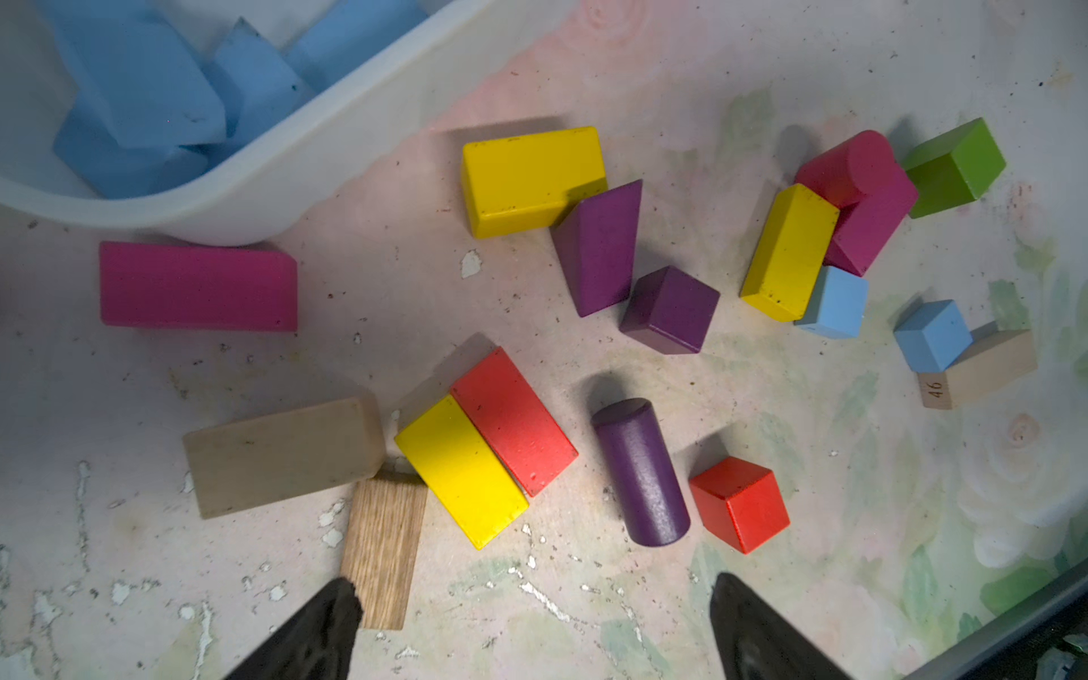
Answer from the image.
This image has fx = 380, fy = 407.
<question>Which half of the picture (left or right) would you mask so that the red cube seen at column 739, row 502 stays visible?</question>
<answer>Left.</answer>
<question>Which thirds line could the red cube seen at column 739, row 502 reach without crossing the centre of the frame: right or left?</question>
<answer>Right.</answer>
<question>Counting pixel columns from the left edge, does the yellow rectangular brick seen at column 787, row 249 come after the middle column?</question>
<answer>Yes.</answer>
